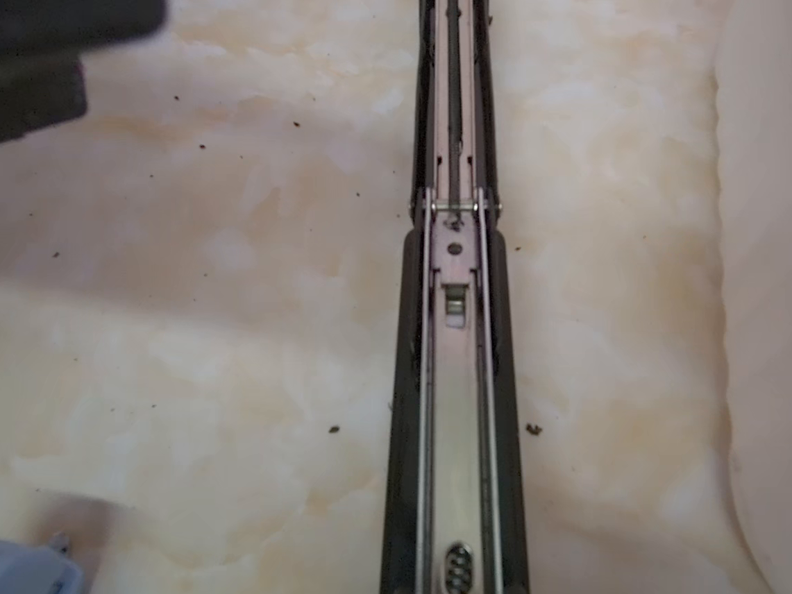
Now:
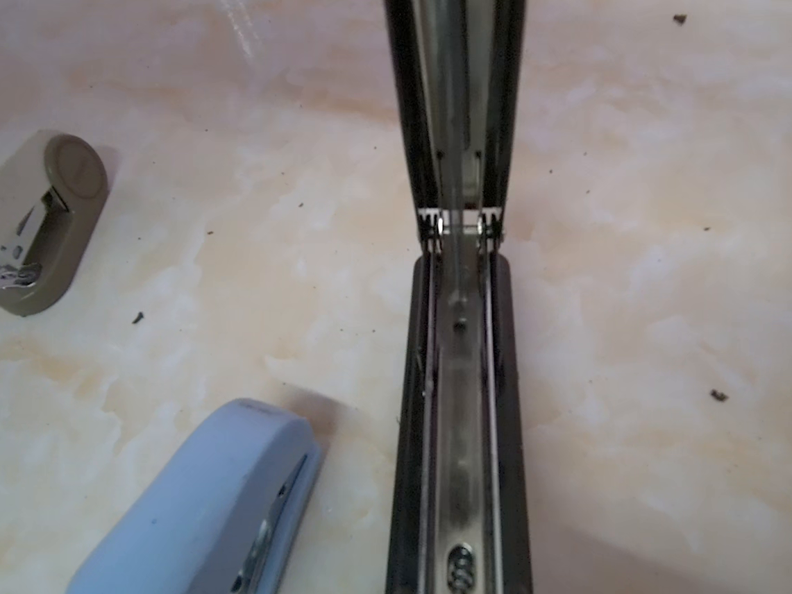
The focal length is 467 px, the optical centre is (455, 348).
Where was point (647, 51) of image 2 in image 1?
hidden
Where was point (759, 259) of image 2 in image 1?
[568, 276]
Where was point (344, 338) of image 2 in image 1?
[117, 420]
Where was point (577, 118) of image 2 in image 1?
[384, 132]
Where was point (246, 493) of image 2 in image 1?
out of view
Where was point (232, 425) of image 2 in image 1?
out of view
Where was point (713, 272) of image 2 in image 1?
[525, 295]
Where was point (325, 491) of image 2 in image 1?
out of view
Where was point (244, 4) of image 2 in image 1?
out of view
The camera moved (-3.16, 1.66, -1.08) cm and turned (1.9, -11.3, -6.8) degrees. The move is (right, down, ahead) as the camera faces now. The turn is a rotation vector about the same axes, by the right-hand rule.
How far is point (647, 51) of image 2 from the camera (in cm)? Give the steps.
In image 1: hidden, so can't triangulate
Depth by eye ≈ 19.7 cm
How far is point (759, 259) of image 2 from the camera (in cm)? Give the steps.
In image 1: (568, 276)
Lens distortion: small
Corrected for the turn = (568, 276) rotated by (-1.9, 11.3, 6.8) degrees = (678, 308)
Disparity in x = 678 − 759 = -81 px
Pixels from centre = 678 − 455 = 223 px
Depth = (focal length × move right − pixels from centre × move ahead) / disparity = (467 × (-3.16) − 223 × (-1.08)) / (-81) = (-1475.72 − (-240.84)) / (-81) = -1234.88 / (-81) = 15.2 cm
